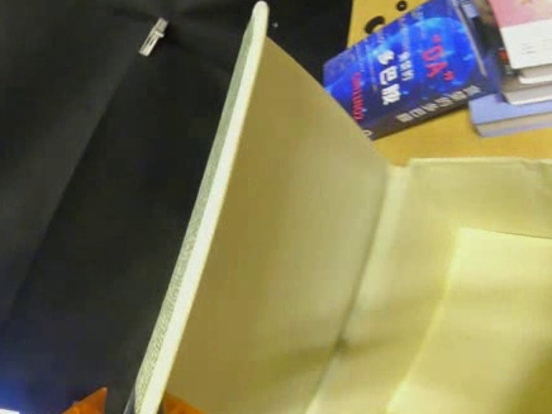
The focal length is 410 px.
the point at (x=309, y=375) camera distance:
9.9 inches
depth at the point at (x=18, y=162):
27.9 inches
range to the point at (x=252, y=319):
7.6 inches
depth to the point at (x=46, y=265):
29.4 inches
